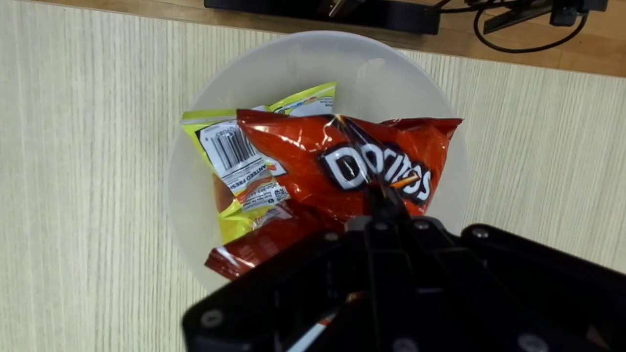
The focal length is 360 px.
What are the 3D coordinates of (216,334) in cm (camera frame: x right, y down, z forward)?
(-2.2, 3.6, 8.2)

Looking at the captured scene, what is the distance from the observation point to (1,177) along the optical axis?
278 millimetres

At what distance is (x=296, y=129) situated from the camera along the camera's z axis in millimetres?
168

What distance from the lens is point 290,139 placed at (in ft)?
0.551

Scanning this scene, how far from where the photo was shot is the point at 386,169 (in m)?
0.168

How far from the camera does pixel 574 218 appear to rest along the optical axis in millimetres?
390

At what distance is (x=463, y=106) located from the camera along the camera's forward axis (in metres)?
0.336

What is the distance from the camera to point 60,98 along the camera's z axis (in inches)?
10.79

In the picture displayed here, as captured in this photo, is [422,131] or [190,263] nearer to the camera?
[422,131]

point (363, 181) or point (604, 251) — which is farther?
point (604, 251)

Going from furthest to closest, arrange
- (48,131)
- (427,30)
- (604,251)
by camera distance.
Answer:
1. (427,30)
2. (604,251)
3. (48,131)

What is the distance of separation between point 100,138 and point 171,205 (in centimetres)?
10.0

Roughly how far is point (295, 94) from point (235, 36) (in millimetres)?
65

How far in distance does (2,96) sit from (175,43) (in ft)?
0.433

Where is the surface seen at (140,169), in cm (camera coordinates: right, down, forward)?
(-14.4, -0.5, 29.5)

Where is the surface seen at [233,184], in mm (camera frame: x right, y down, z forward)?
(-53, 5, 230)

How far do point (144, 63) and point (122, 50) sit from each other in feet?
0.057

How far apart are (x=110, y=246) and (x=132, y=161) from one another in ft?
0.250

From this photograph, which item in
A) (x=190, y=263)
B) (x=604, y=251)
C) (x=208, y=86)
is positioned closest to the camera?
(x=208, y=86)

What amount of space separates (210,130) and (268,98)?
0.265ft

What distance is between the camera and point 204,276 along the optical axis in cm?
25.3

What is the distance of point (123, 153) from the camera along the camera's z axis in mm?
290

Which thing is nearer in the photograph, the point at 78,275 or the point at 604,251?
the point at 78,275
